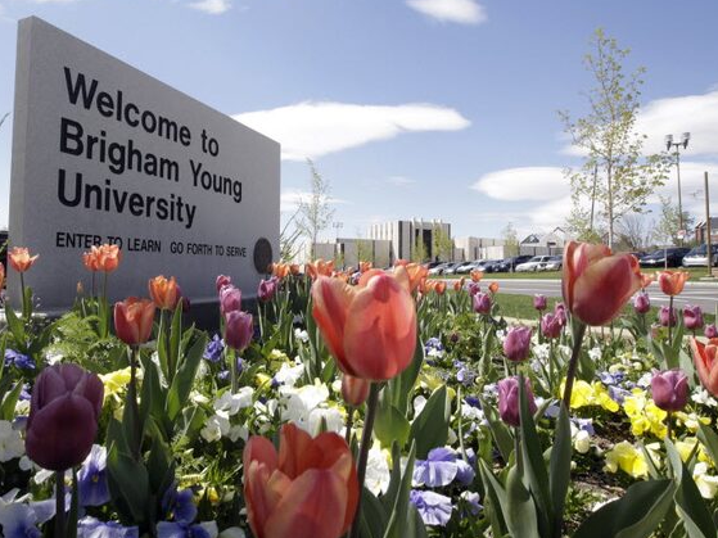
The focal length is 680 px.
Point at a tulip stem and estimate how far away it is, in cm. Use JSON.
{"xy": [134, 406], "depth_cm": 89.6}
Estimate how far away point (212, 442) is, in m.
1.120
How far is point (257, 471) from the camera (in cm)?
56.1
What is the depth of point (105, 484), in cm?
86.7
